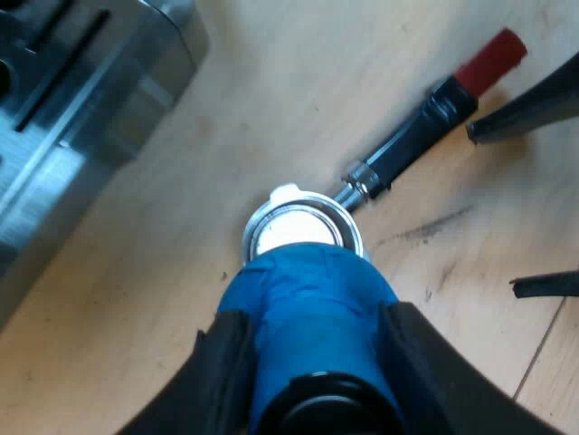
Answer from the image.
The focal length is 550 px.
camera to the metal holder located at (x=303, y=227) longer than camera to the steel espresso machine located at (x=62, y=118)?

Yes.

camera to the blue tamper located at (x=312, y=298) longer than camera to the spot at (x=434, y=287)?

No.

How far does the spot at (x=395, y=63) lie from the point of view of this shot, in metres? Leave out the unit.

0.324

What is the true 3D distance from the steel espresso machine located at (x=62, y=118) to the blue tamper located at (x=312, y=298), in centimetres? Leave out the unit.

15.6

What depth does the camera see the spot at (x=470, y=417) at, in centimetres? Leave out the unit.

7.7

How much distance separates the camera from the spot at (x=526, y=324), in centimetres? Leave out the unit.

32.0

